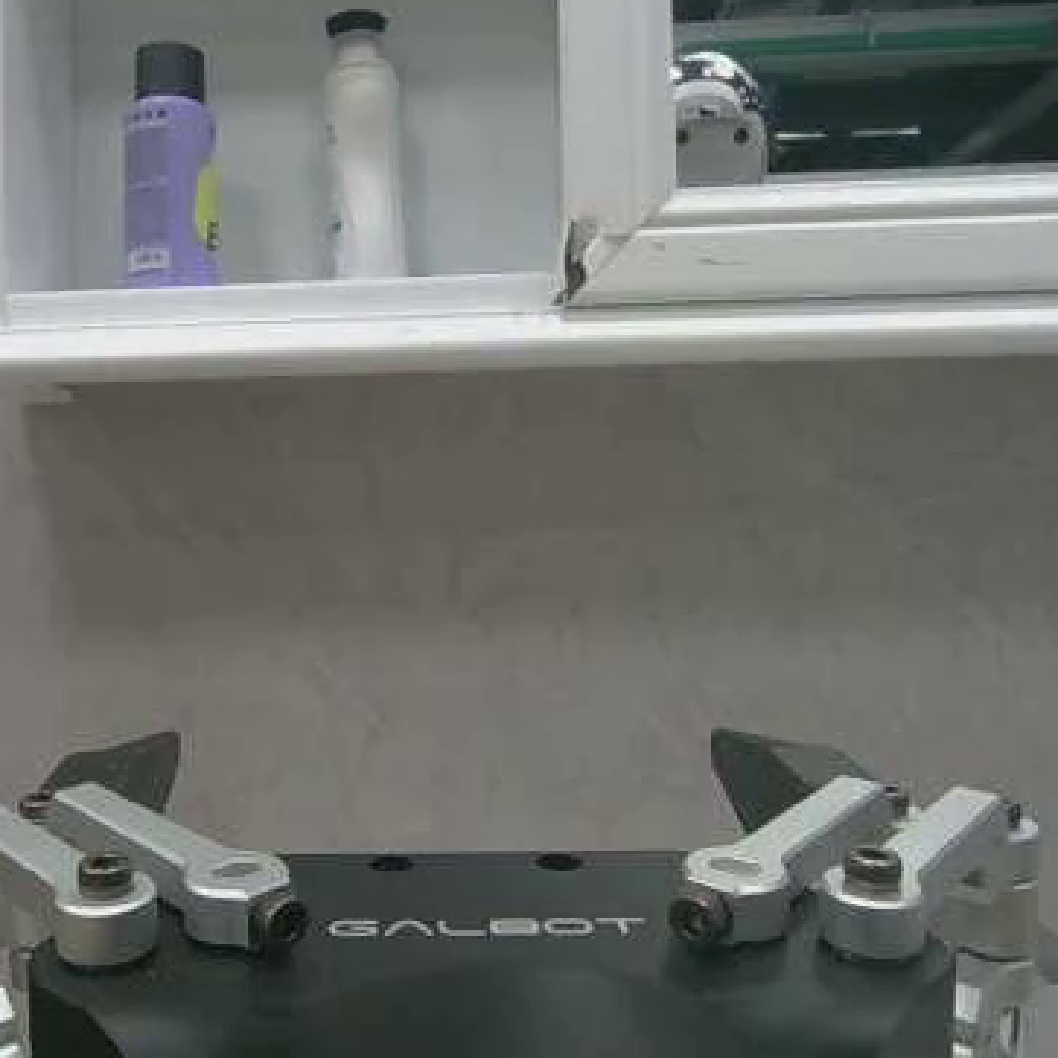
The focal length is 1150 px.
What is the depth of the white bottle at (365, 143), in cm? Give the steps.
True size: about 3.4 cm
Edge pixels: (331, 145), (401, 142)
Size in the image = sqrt((401 - 331)^2 + (145 - 142)^2) = 70 px
Distance from the camera = focal length * true size / size in the image = 1150 * 3.4 / 70 = 55.9 cm
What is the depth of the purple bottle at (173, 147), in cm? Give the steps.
True size: about 11.3 cm
Edge pixels: (173, 45), (173, 284)
Size in the image = 284 - 45 = 239 px
Distance from the camera = focal length * true size / size in the image = 1150 * 11.3 / 239 = 54.4 cm
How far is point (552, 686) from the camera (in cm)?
59.1
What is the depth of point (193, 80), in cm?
53.5
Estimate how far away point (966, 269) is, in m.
0.46
